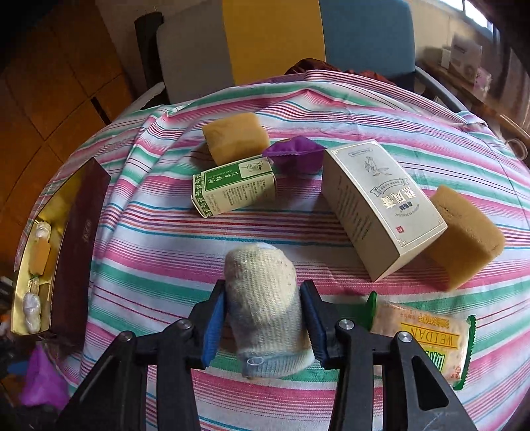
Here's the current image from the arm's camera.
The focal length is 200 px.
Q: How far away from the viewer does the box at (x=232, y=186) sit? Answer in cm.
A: Maybe 16.3 centimetres.
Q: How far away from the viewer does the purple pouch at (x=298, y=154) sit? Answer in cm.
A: Maybe 15.7 centimetres.
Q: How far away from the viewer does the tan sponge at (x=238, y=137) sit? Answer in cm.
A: Maybe 19.0 centimetres.
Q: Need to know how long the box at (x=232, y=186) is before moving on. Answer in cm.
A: It measures roughly 7.1 centimetres.
